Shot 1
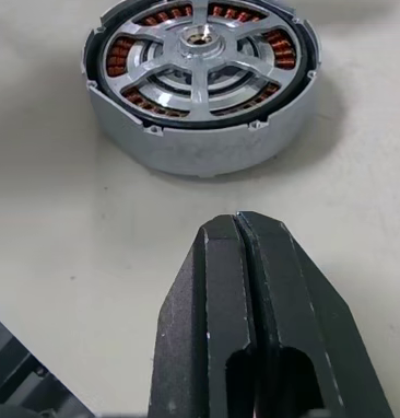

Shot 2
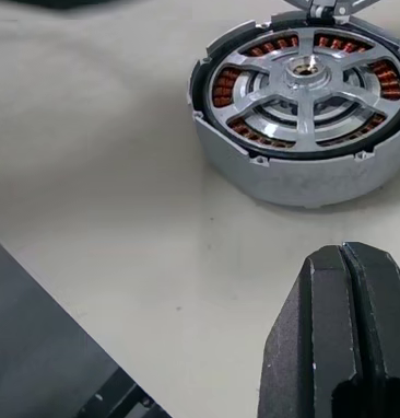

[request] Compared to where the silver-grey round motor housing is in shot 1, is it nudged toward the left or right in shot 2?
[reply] Right.
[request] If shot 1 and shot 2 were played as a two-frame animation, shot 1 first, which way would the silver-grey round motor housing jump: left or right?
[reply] Right.
